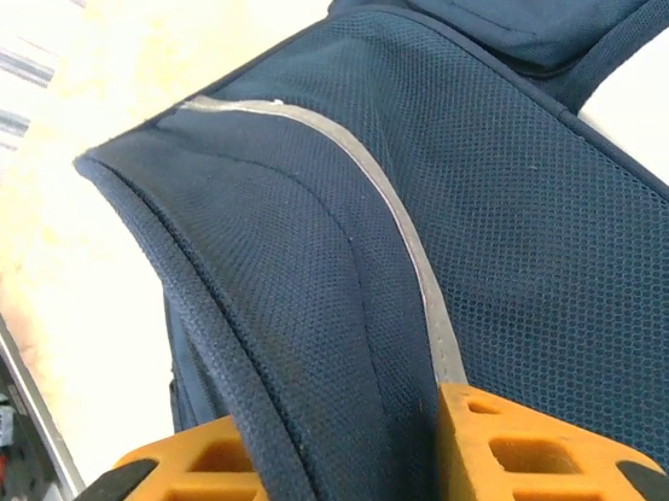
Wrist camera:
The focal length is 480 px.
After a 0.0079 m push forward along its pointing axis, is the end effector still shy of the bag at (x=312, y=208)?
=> yes
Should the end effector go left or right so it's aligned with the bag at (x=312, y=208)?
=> left
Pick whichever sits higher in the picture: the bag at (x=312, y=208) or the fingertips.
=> the bag at (x=312, y=208)
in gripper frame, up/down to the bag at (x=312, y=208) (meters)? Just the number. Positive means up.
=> +0.035
